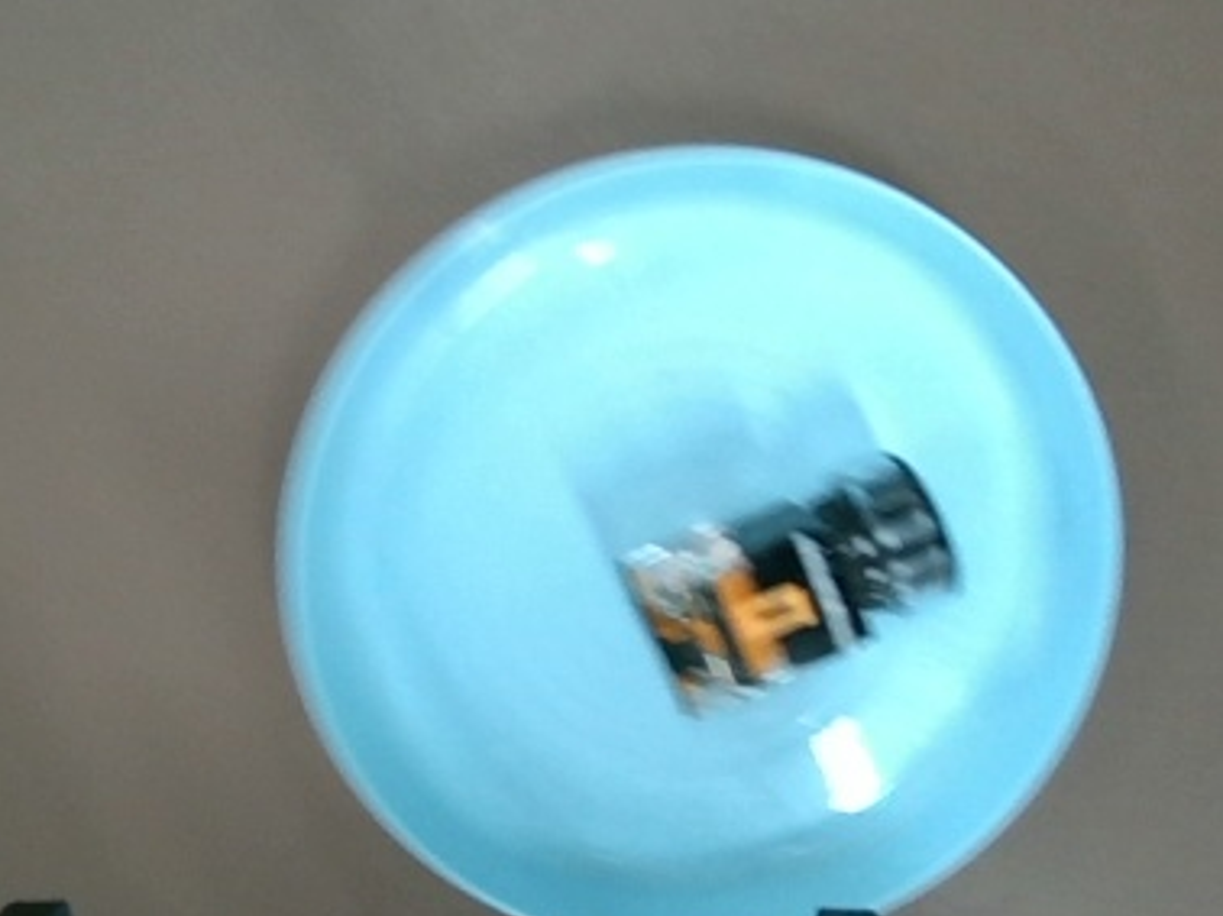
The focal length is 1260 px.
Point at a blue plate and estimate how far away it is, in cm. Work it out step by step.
Position in the image: (651, 344)
Edges: (330, 366), (1068, 735)
Size in pixels = √((1068 - 330)² + (735 - 366)²) = 825 px
Actual size ≈ 18.8 cm
Depth = focal length × actual size / size in pixels = 1260 × 18.8 / 825 = 28.7 cm
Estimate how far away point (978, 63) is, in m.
0.28
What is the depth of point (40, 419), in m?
0.29
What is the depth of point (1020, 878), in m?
0.32
